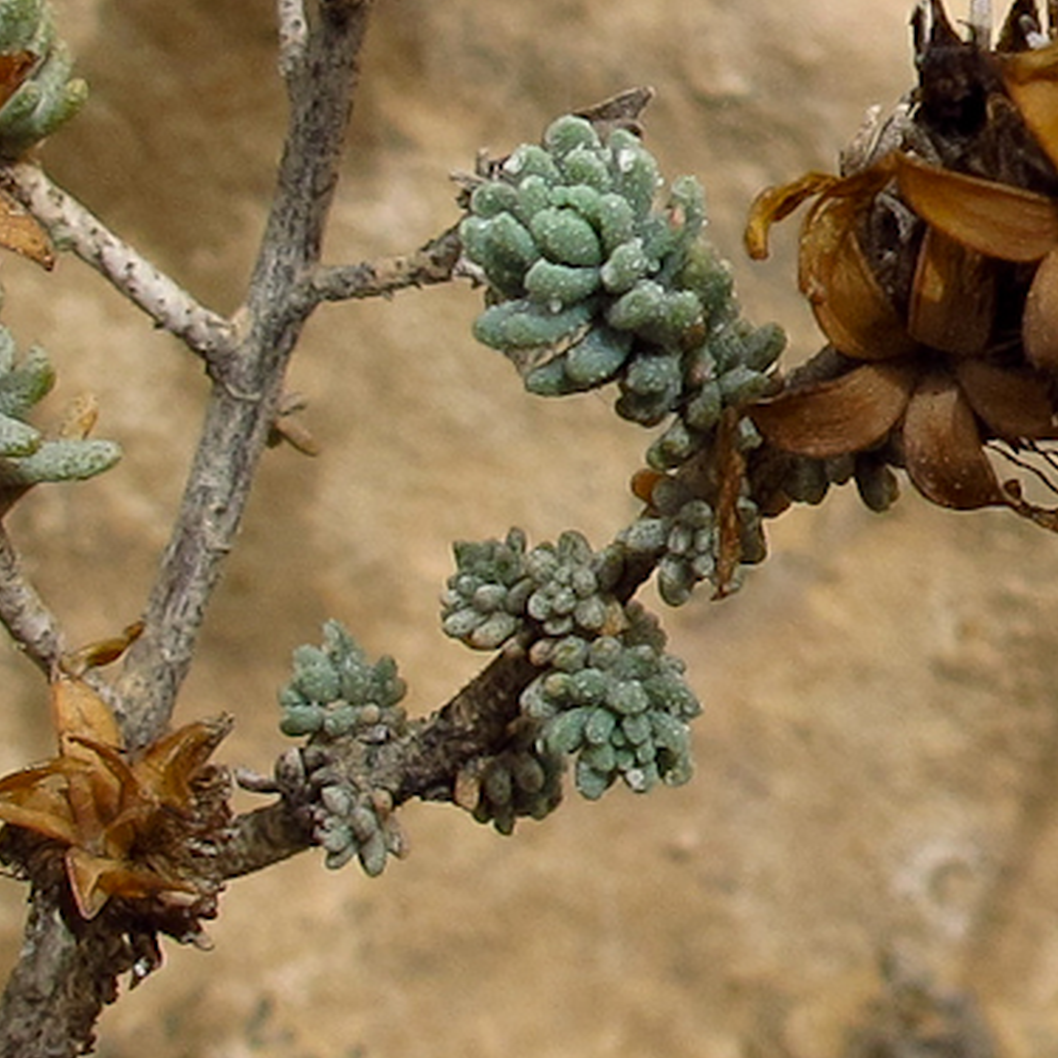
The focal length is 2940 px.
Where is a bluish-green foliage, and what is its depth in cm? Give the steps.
Position in the image: (627, 325)
Edge pixels: (543, 139), (740, 562)
Size in the image = sqrt((740 - 543)^2 + (562 - 139)^2) = 467 px
Physical size ≈ 1.5 cm
Distance from the camera = focal length * physical size / size in the image = 2940 * 1.5 / 467 = 9.4 cm
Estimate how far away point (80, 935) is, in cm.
10.5
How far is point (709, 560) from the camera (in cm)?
9.7
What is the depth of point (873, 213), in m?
0.092
